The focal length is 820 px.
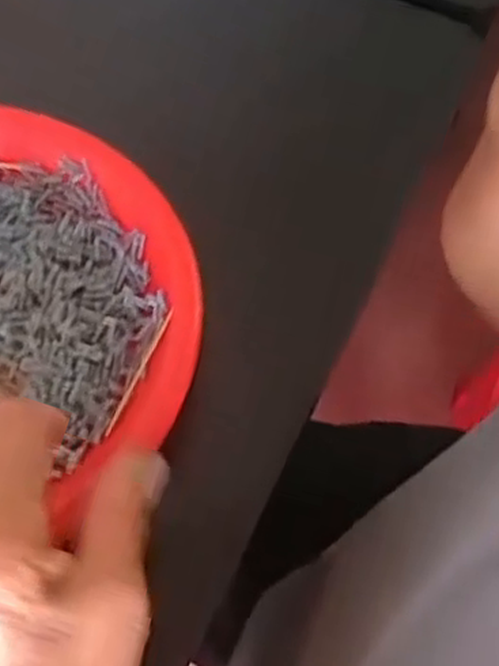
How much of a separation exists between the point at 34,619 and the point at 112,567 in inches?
1.33

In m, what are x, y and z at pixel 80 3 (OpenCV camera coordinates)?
(-0.110, -0.213, 0.500)

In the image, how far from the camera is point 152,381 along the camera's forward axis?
1.127 feet

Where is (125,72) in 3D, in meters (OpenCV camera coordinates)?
(-0.077, -0.161, 0.485)

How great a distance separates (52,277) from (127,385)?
63 millimetres

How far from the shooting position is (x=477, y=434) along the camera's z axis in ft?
1.261

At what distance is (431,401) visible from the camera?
1269mm

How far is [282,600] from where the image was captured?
0.458 meters

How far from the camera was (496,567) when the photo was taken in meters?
0.277

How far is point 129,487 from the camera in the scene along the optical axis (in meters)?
0.284

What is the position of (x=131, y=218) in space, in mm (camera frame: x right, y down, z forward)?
(-57, -56, 388)

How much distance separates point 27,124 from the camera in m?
0.396

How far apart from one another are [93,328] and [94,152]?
0.312 feet

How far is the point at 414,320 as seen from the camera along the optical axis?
1221 mm

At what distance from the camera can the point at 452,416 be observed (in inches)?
50.05

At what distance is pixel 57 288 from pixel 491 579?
8.23 inches
